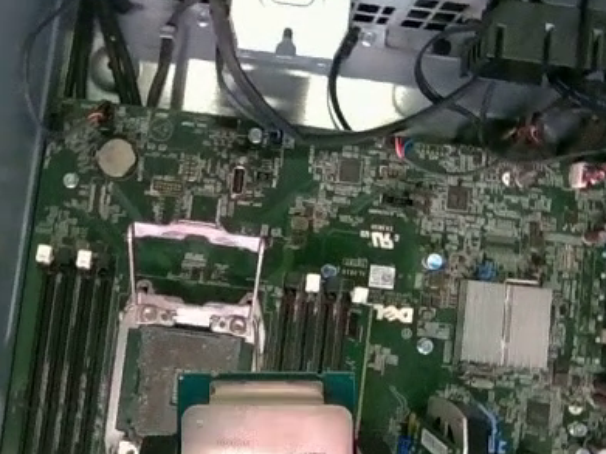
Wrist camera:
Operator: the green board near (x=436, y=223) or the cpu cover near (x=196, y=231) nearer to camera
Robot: the cpu cover
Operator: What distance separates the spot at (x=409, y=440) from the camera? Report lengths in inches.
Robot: 12.3 inches
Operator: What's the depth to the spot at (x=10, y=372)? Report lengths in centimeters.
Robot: 30.6 centimeters
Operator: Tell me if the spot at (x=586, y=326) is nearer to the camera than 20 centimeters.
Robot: nope
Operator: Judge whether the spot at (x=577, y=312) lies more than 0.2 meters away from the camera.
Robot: yep
